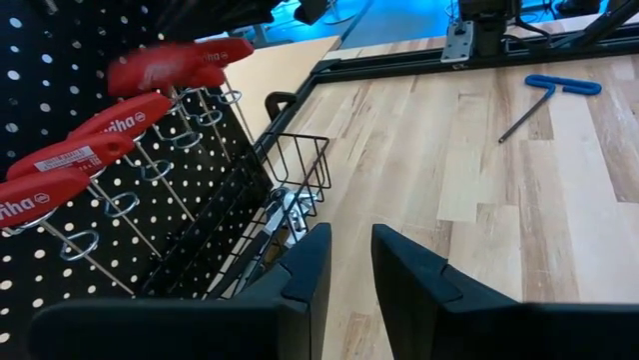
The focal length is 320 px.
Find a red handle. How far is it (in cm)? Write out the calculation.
Position in the image: (34, 194)
Endpoints: (35, 174), (47, 211)
Span in the image = sqrt((47 - 35)**2 + (211 - 174)**2) = 39 px
Physical span ~ 2.3 cm
Depth = focal length * physical span / span in the image = 320 * 2.3 / 39 = 18.9 cm
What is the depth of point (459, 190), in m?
0.41
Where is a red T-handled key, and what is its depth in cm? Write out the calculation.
Position in the image: (154, 68)
Endpoints: (108, 75), (200, 64)
Span in the image = sqrt((200 - 108)**2 + (75 - 64)**2) = 93 px
Physical span ~ 7.8 cm
Depth = focal length * physical span / span in the image = 320 * 7.8 / 93 = 26.8 cm
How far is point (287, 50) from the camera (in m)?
1.07
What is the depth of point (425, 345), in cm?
6.4
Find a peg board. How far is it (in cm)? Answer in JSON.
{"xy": [63, 43], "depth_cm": 24.8}
